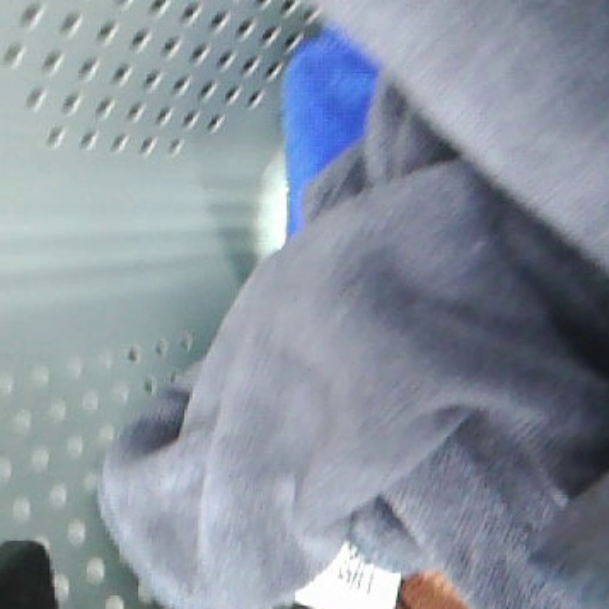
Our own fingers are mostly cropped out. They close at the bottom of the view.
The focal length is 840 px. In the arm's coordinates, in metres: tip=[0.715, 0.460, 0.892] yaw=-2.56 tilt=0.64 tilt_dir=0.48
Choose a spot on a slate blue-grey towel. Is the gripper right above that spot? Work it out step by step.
Slate blue-grey towel: at (516, 342)
Where the gripper would land: (546, 464)
Offset right in the image ≈ -0.007 m
Offset up in the image ≈ 0.025 m
Image right, in the arm's axes = (cos(yaw), sin(yaw)) = (cos(-2.56), sin(-2.56)) = (-0.836, -0.549)
Image up, in the arm's axes = (-sin(yaw), cos(yaw)) = (0.549, -0.836)
Move = offset right × image right + offset up × image up = -0.007 × (-0.836, -0.549) + 0.025 × (0.549, -0.836) = (0.020, -0.017) m
New position = tip + move = (0.715, 0.460) + (0.020, -0.017) = (0.735, 0.443) m
Length of the move = √(0.020² + (-0.017)²) = 0.026 m
Lined up (within 0.02 m)? 0.026 ≥ 0.02, so no
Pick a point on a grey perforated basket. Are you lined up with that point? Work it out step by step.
Grey perforated basket: at (38, 255)
Where the gripper would land: (546, 464)
Offset right in the image ≈ -0.159 m
Offset up in the image ≈ 0.023 m
Image right, in the arm's axes = (cos(yaw), sin(yaw)) = (cos(-2.56), sin(-2.56)) = (-0.836, -0.549)
Image up, in the arm's axes = (-sin(yaw), cos(yaw)) = (0.549, -0.836)
Move = offset right × image right + offset up × image up = -0.159 × (-0.836, -0.549) + 0.023 × (0.549, -0.836) = (0.146, 0.068) m
New position = tip + move = (0.715, 0.460) + (0.146, 0.068) = (0.861, 0.528) m
Length of the move = √(0.146² + 0.068²) = 0.161 m
Lined up (within 0.02 m)? 0.161 ≥ 0.02, so no
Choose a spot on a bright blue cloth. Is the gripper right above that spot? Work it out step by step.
Bright blue cloth: at (324, 103)
Where the gripper would land: (546, 464)
Offset right in the image ≈ -0.096 m
Offset up in the image ≈ 0.068 m
Image right, in the arm's axes = (cos(yaw), sin(yaw)) = (cos(-2.56), sin(-2.56)) = (-0.836, -0.549)
Image up, in the arm's axes = (-sin(yaw), cos(yaw)) = (0.549, -0.836)
Move = offset right × image right + offset up × image up = -0.096 × (-0.836, -0.549) + 0.068 × (0.549, -0.836) = (0.118, -0.004) m
New position = tip + move = (0.715, 0.460) + (0.118, -0.004) = (0.833, 0.456) m
Length of the move = √(0.118² + (-0.004)²) = 0.118 m
Lined up (within 0.02 m)? 0.118 ≥ 0.02, so no
